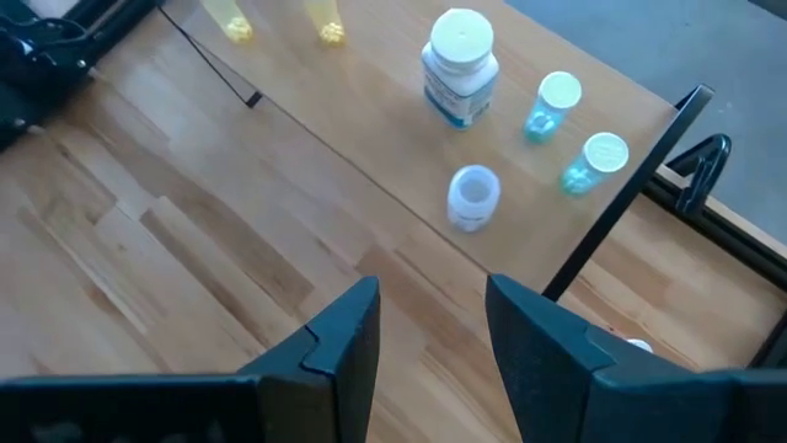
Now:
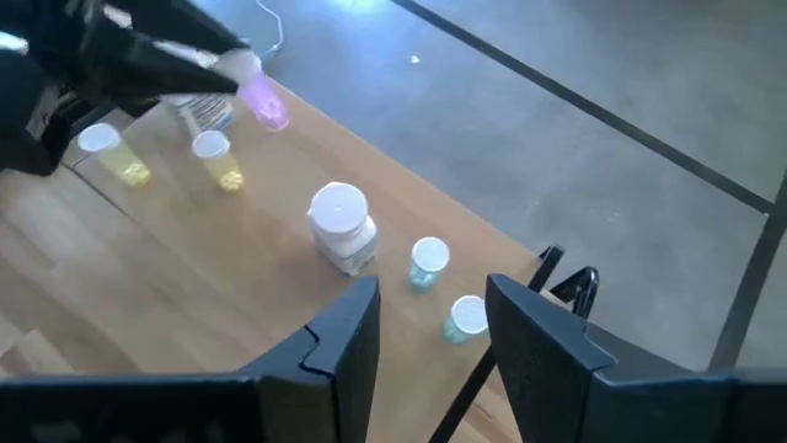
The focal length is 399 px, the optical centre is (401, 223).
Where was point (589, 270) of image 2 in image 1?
[719, 137]
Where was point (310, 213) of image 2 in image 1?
[427, 48]
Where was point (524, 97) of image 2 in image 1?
out of view
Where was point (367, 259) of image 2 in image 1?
[483, 104]
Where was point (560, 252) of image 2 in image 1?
[705, 98]
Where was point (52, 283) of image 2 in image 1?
[171, 155]
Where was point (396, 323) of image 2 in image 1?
[511, 174]
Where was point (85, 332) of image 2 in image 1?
[205, 199]
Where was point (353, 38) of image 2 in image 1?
out of view
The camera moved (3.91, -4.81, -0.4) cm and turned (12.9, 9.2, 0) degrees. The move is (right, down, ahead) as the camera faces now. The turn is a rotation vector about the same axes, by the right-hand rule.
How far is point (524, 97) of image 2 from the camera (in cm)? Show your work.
In image 1: out of view, so can't triangulate
Depth ≈ 176.4 cm
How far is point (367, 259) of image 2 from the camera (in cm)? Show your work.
In image 1: (483, 104)
Lens distortion: small
With the camera's turn undone = (483, 104) rotated by (-12.9, -9.2, 0) degrees = (416, 199)
Shift in y = 199 − 259 = -60 px
Pixels from centre = 199 − 223 = -24 px
Depth = (focal length × move down − pixels from centre × move ahead) ÷ shift = (399 × (-4.81) − (-24) × (-0.4)) ÷ (-60) = (-1919.19 − 9.6) ÷ (-60) = -1928.79 ÷ (-60) = 32.1 cm
